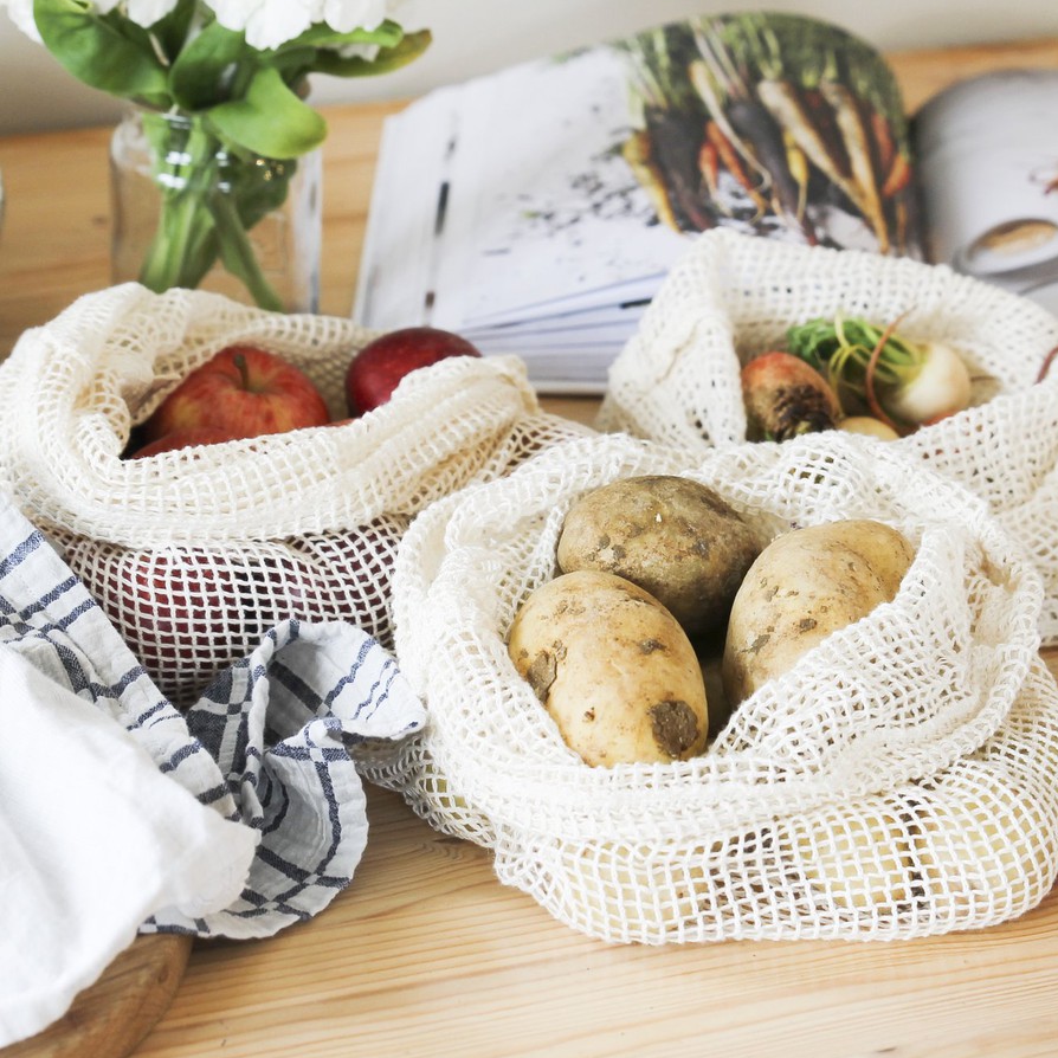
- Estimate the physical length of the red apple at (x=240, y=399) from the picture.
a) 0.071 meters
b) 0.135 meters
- a)
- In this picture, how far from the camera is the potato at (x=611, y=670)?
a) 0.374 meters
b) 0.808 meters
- b)
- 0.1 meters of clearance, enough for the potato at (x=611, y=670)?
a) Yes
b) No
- a)
